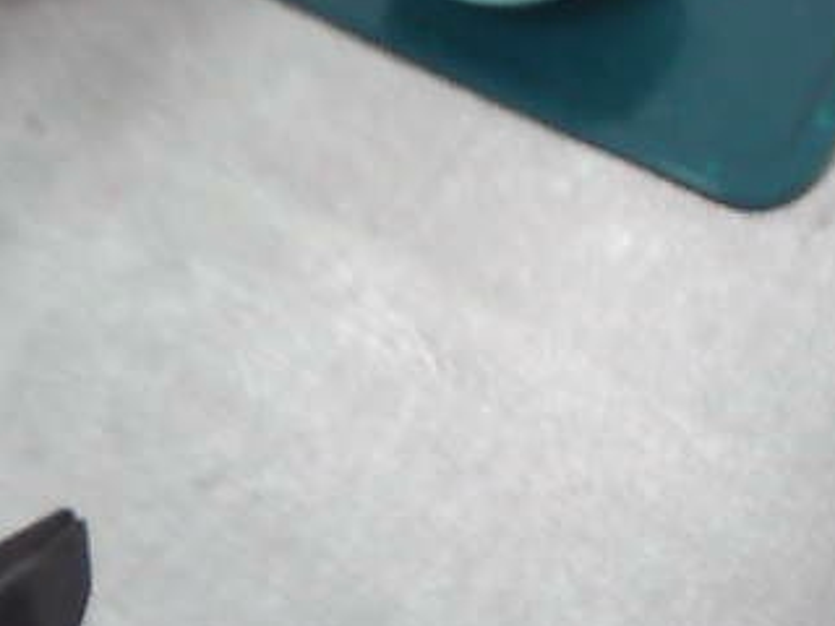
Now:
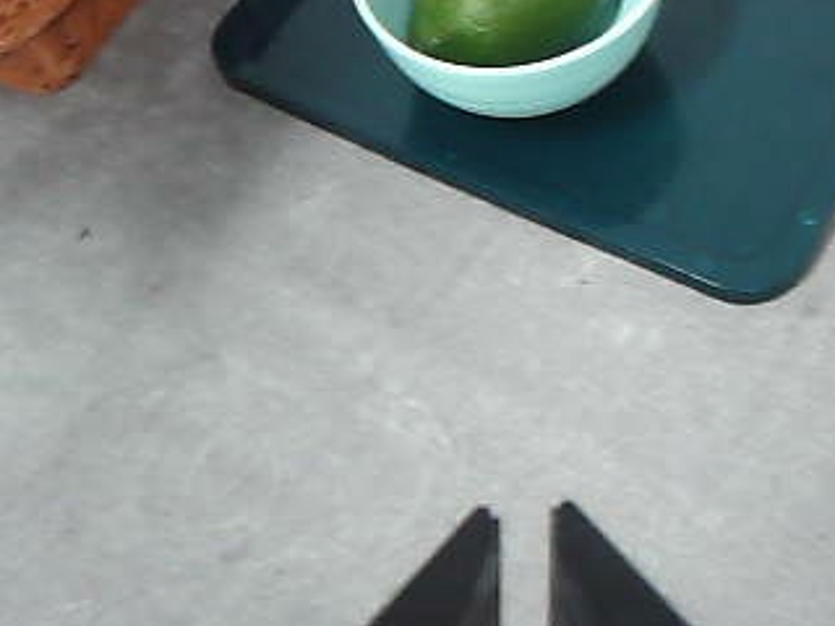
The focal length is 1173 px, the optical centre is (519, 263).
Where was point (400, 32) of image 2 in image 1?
out of view
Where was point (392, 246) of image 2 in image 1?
[371, 144]
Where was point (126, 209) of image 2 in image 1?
[79, 99]
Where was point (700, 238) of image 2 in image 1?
[706, 139]
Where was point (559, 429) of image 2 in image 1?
[552, 347]
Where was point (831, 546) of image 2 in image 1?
out of view
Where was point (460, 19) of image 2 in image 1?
out of view
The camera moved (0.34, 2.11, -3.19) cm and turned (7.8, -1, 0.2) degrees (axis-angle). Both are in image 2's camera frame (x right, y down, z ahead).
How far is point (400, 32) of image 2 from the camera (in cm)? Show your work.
Same point in image 1: out of view, so can't triangulate
Depth by eye ≈ 44.4 cm
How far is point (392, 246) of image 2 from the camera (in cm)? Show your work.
Same point in image 1: (371, 144)
Lens distortion: small
With the camera's turn undone = (371, 144) rotated by (-7.8, 1, -0.2) degrees = (392, 305)
Disparity in y = 305 - 246 = 59 px
Pixels from centre = 305 - 263 = 42 px
Depth = (focal length × move down - pixels from centre × move ahead) / disparity = (1173 × 2.11 - 42 × (-3.19)) / 59 = (2475.03 - (-133.98)) / 59 = 2609.01 / 59 = 44.2 cm
